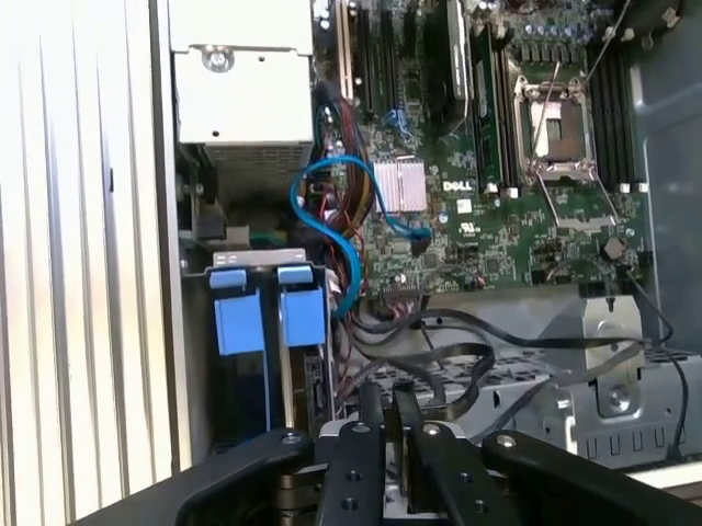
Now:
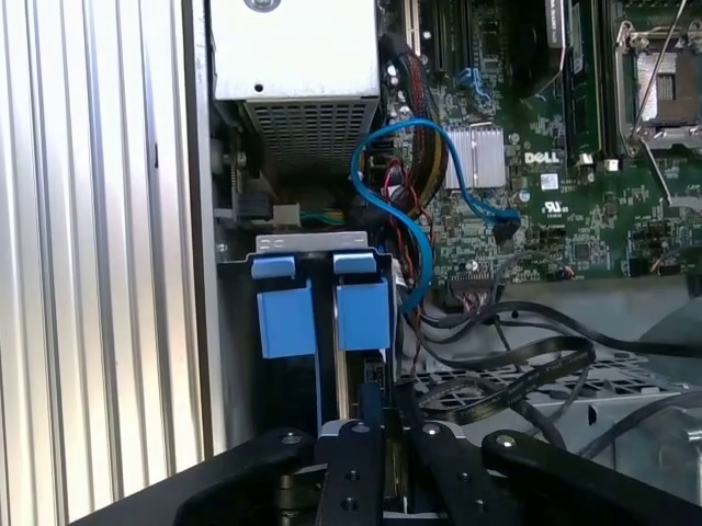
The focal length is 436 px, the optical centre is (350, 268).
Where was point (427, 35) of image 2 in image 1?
[358, 81]
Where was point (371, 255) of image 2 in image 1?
[308, 268]
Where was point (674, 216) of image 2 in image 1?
[564, 235]
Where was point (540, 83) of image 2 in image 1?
[451, 125]
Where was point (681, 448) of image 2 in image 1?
[556, 416]
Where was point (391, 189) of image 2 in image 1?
[327, 213]
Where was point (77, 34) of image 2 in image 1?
[35, 67]
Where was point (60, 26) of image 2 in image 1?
[18, 59]
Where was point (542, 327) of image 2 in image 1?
[461, 329]
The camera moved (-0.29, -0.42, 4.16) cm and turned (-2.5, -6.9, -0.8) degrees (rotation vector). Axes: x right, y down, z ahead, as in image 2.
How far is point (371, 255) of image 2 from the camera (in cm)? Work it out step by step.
Match in image 1: (308, 268)
Lens distortion: small
Corrected for the turn = (308, 268) rotated by (2.5, 6.9, 0.8) degrees = (361, 249)
Parallax in x = 361 - 371 = -10 px
Pixels from centre = 361 - 350 = 11 px
Depth = (focal length * move right - pixels from centre * move ahead) / parallax = (436 * (-0.29) - 11 * 4.16) / (-10) = (-126.44 - 45.76) / (-10) = -172.2 / (-10) = 17.2 cm
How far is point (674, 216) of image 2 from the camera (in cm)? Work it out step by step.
Match in image 1: (564, 235)
Lens distortion: small
Corrected for the turn = (564, 235) rotated by (2.5, 6.9, 0.8) degrees = (635, 216)
Parallax in x = 635 - 674 = -39 px
Pixels from centre = 635 - 350 = 285 px
Depth = (focal length * move right - pixels from centre * move ahead) / parallax = (436 * (-0.29) - 285 * 4.16) / (-39) = (-126.44 - 1185.6) / (-39) = -1312.04 / (-39) = 33.6 cm
